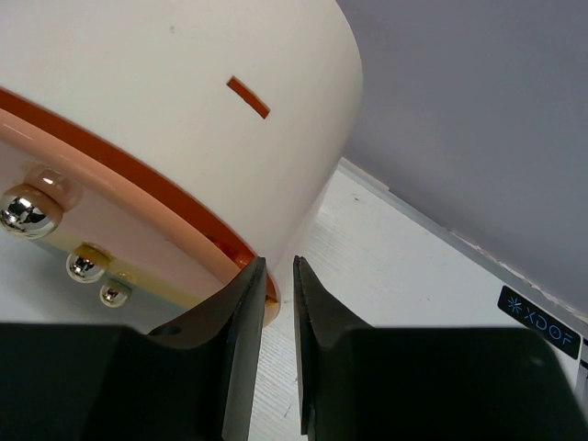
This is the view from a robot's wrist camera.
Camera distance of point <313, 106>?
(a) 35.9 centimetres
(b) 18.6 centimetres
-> b
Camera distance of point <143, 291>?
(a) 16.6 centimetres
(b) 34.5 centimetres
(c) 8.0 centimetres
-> b
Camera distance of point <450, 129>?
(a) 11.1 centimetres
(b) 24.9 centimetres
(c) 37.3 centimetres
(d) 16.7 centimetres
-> c
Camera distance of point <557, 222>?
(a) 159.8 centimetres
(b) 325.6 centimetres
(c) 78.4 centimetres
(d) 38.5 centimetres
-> d
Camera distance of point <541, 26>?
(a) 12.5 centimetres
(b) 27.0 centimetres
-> b
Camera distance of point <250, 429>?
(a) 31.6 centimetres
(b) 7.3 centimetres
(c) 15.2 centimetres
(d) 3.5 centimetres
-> a
